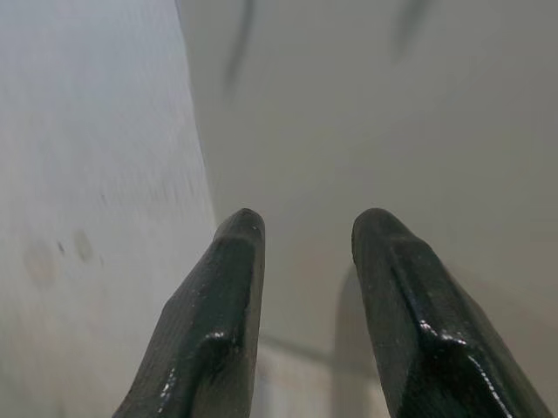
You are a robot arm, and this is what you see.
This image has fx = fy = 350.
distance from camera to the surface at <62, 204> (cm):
30.4
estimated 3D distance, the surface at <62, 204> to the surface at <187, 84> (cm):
20.5
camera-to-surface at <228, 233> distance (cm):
7.8
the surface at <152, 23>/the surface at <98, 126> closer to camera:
surface at <152, 23>
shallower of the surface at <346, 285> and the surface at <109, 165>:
surface at <346, 285>
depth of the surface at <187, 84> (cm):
16.9
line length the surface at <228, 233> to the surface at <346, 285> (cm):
6.4
